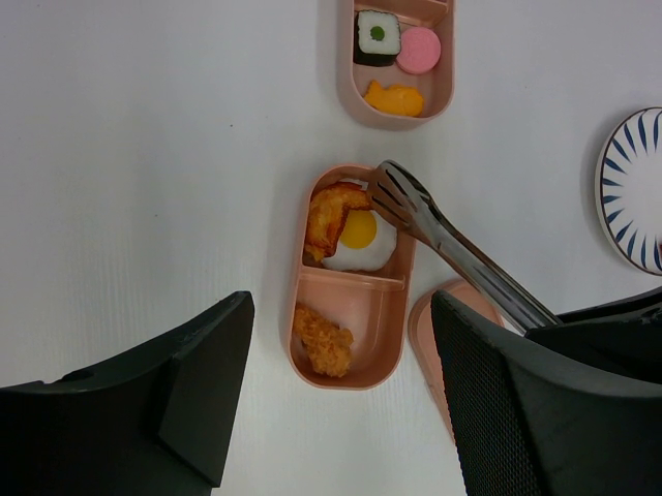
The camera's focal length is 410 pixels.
In this image, which is closer: pixel x=559, y=290 or pixel x=377, y=191? Answer: Pixel x=377, y=191
Work out how far the sushi roll at x=377, y=36 is from the fried egg at x=359, y=233. Answer: 17.8 centimetres
What is the distance between the camera and the pink round at x=419, y=49? Answer: 37.9 centimetres
is the fried egg at x=359, y=233 further away than 30 centimetres from cam Answer: Yes
Check whether the distance from the camera to the sushi roll at x=377, y=36 is below 20 centimetres. Answer: No
